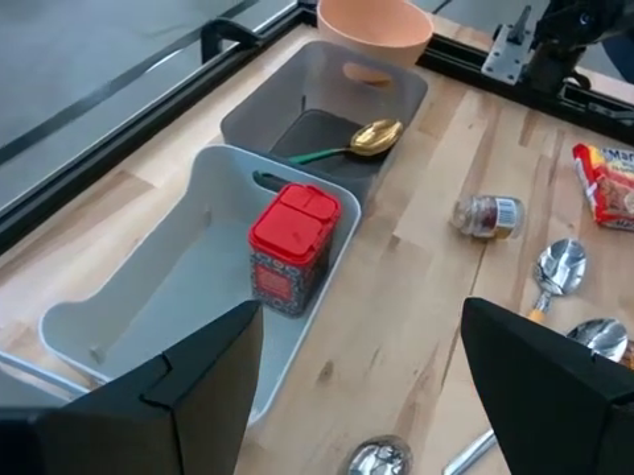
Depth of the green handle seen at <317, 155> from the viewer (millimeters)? about 444 millimeters
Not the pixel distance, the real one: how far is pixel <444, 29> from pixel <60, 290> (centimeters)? about 65.7 centimeters
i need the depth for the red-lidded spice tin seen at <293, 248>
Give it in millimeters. about 284 millimeters
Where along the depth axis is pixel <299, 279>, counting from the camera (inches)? about 11.6 inches
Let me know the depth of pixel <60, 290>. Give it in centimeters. about 33.9 centimeters
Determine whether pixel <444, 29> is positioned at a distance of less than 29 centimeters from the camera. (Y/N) N
